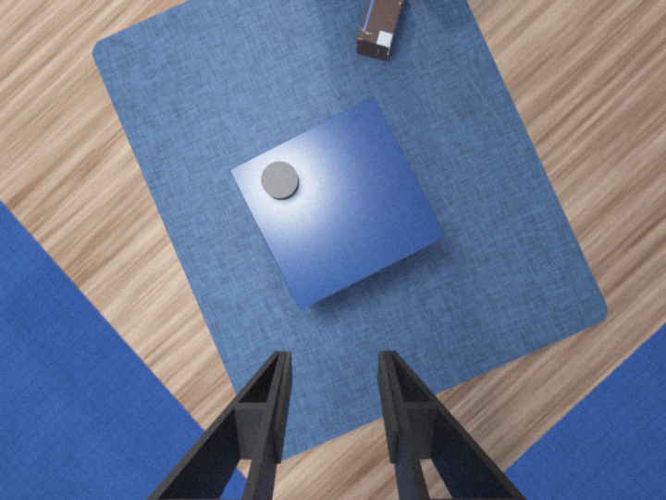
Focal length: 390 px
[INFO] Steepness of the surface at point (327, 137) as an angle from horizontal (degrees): 0°
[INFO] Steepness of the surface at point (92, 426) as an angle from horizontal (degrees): 0°
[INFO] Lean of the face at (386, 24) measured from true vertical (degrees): 90°
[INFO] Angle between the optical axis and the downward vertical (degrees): 2°
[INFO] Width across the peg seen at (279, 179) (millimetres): 22 millimetres
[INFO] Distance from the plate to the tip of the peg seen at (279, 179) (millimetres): 8 millimetres
